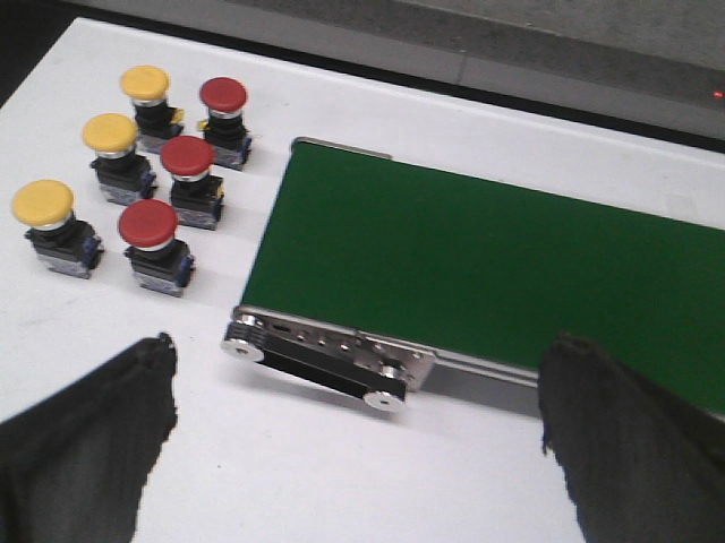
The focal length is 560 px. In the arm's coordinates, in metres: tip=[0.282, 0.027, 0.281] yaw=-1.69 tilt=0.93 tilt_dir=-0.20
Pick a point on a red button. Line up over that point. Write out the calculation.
Red button: at (187, 155)
Where the gripper would land: (297, 539)
Offset right in the image ≈ -0.103 m
Offset up in the image ≈ 0.243 m
Image right, in the arm's axes = (cos(yaw), sin(yaw)) = (cos(-1.69), sin(-1.69)) = (-0.119, -0.993)
Image up, in the arm's axes = (-sin(yaw), cos(yaw)) = (0.993, -0.119)
Move = offset right × image right + offset up × image up = -0.103 × (-0.119, -0.993) + 0.243 × (0.993, -0.119) = (0.254, 0.073) m
Goal = tip + move = (0.282, 0.027) + (0.254, 0.073) = (0.536, 0.100) m
Distance to move = √(0.254² + 0.073²) = 0.264 m
Lined up to begin with (within 0.02 m)? 0.264 ≥ 0.02, so no
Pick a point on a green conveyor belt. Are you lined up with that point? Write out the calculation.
Green conveyor belt: at (474, 266)
Where the gripper would land: (297, 539)
Offset right in the image ≈ 0.107 m
Offset up in the image ≈ 0.166 m
Image right, in the arm's axes = (cos(yaw), sin(yaw)) = (cos(-1.69), sin(-1.69)) = (-0.119, -0.993)
Image up, in the arm's axes = (-sin(yaw), cos(yaw)) = (0.993, -0.119)
Move = offset right × image right + offset up × image up = 0.107 × (-0.119, -0.993) + 0.166 × (0.993, -0.119) = (0.152, -0.126) m
Goal = tip + move = (0.282, 0.027) + (0.152, -0.126) = (0.434, -0.099) m
Distance to move = √(0.152² + (-0.126)²) = 0.197 m
Lined up (within 0.02 m)? 0.197 ≥ 0.02, so no
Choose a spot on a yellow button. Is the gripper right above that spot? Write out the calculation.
Yellow button: at (43, 203)
Where the gripper would land: (297, 539)
Offset right in the image ≈ -0.185 m
Offset up in the image ≈ 0.188 m
Image right, in the arm's axes = (cos(yaw), sin(yaw)) = (cos(-1.69), sin(-1.69)) = (-0.119, -0.993)
Image up, in the arm's axes = (-sin(yaw), cos(yaw)) = (0.993, -0.119)
Move = offset right × image right + offset up × image up = -0.185 × (-0.119, -0.993) + 0.188 × (0.993, -0.119) = (0.209, 0.161) m
Goal = tip + move = (0.282, 0.027) + (0.209, 0.161) = (0.491, 0.188) m
Distance to move = √(0.209² + 0.161²) = 0.264 m
Lined up (within 0.02 m)? 0.264 ≥ 0.02, so no
